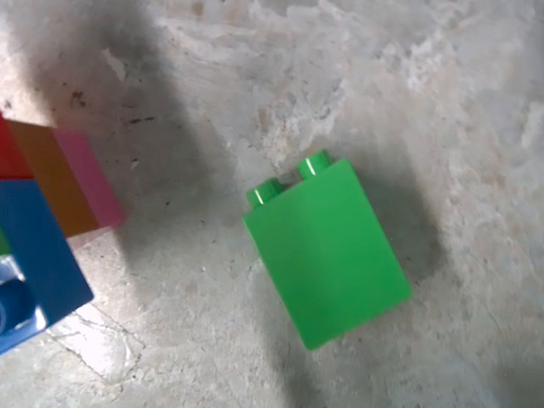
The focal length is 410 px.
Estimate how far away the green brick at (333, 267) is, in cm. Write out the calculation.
Real size: about 4.0 cm
Edges: (292, 185), (362, 324)
Apparent size = sqrt((362 - 292)^2 + (324 - 185)^2) = 156 px
Depth = focal length * real size / apparent size = 410 * 4.0 / 156 = 10.5 cm
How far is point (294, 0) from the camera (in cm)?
13.7
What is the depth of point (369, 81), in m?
0.14
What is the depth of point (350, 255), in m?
0.11
